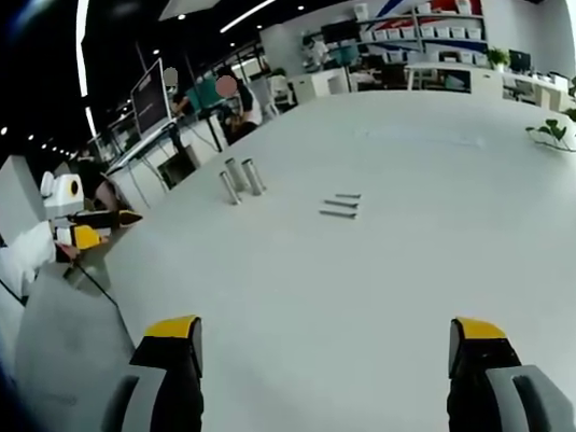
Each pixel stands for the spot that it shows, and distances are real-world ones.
**Question:** how far apart point column 218, row 177 and point column 261, row 80
**Answer:** 2.675 metres

**Question:** Of point column 508, row 239 and point column 351, row 388, which is a longer way from the camera?
**Answer:** point column 508, row 239

**Question:** How far are point column 243, row 65 and point column 351, row 388 from each other?
**Answer:** 6.280 metres

**Question:** Point column 201, row 182 is how far from the camera?
**Answer:** 0.563 metres

